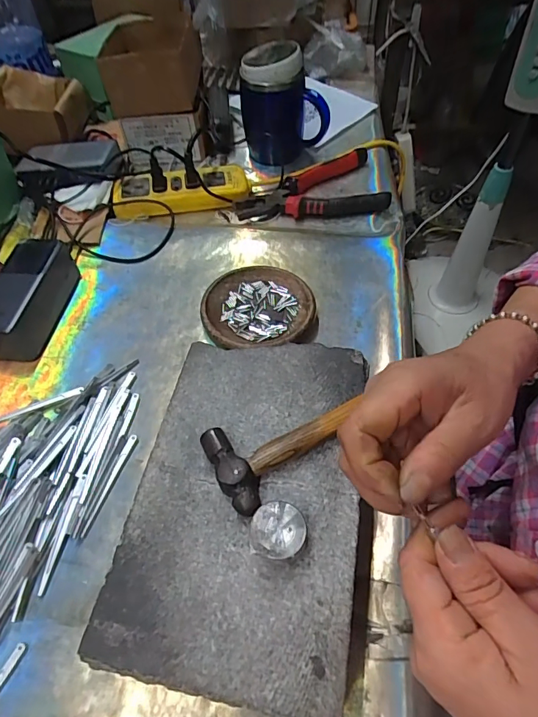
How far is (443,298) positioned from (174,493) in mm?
942

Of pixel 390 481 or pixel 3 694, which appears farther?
pixel 3 694

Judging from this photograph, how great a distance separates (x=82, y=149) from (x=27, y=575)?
533mm

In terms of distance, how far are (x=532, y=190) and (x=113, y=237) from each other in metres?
1.213

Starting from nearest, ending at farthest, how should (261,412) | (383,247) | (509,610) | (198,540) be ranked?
(509,610)
(198,540)
(261,412)
(383,247)

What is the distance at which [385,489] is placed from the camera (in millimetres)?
217

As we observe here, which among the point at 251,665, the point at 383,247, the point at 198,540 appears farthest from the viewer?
the point at 383,247

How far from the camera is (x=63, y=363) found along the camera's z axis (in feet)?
1.464

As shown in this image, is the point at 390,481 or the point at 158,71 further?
the point at 158,71

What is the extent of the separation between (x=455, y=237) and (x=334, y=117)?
2.382 feet

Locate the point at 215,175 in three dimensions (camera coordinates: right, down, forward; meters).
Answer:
(-0.071, -0.240, 0.584)

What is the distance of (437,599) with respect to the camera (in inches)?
7.83

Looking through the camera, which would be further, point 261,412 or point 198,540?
point 261,412

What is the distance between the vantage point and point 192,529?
29.5cm

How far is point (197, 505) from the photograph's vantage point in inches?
11.94

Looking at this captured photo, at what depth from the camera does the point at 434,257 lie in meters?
1.207

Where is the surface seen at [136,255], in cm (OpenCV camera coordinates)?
(-15.6, -12.1, 52.5)

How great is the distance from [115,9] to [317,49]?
0.338 meters

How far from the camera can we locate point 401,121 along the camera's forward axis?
1256 mm

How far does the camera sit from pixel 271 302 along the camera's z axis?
0.473 meters

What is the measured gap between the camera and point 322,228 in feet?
1.833

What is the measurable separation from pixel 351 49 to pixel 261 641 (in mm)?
856

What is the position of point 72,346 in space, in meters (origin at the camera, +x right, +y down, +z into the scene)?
(-0.202, -0.012, 0.457)
